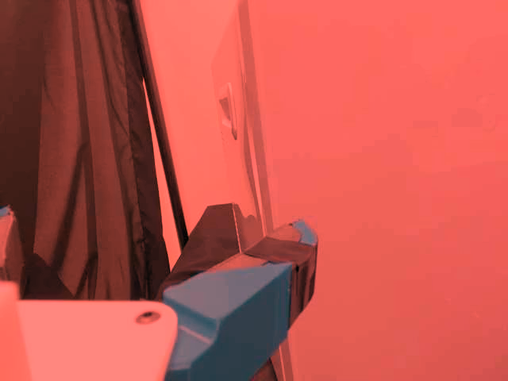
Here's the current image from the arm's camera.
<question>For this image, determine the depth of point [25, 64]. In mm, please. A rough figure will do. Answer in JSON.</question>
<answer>{"estimate_mm": 749}</answer>
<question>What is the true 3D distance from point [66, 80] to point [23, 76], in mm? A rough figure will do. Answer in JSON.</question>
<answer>{"estimate_mm": 91}</answer>
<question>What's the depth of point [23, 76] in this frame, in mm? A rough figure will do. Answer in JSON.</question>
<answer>{"estimate_mm": 751}</answer>
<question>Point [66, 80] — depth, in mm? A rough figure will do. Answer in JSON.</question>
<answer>{"estimate_mm": 750}</answer>
